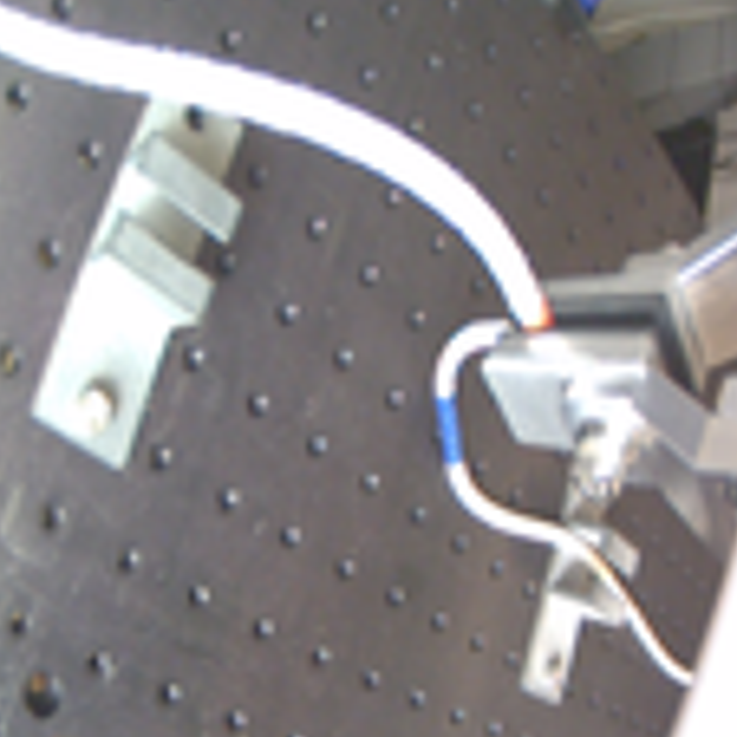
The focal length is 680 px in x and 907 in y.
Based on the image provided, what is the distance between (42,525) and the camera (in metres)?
0.17

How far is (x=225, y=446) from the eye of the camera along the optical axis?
205 mm

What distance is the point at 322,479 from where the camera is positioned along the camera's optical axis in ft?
0.74

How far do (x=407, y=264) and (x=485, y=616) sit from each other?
11.4 centimetres

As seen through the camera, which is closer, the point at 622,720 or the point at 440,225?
the point at 440,225

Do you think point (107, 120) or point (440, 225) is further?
point (440, 225)

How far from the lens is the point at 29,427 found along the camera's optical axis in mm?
170

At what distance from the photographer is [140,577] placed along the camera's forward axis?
0.19 meters

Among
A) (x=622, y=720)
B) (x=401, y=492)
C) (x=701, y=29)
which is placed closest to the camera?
(x=401, y=492)

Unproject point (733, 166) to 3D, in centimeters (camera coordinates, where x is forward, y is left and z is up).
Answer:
(106.4, -63.6, 26.3)

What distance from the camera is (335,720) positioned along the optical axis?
0.750 ft

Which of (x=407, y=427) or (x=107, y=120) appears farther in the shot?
(x=407, y=427)

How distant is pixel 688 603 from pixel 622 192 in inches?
7.64

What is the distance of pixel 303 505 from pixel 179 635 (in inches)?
2.04

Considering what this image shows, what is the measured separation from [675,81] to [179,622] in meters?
0.86

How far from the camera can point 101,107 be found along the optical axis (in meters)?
0.18

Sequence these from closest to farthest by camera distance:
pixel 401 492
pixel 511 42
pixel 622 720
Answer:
1. pixel 401 492
2. pixel 511 42
3. pixel 622 720

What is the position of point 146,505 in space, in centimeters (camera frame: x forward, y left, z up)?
(19.0, 6.4, -3.0)

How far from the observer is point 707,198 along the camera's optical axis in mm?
1011

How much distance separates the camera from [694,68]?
0.81 meters

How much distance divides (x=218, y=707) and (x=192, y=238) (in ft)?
0.36

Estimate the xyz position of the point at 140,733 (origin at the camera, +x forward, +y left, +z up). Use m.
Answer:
(0.187, 0.068, -0.082)
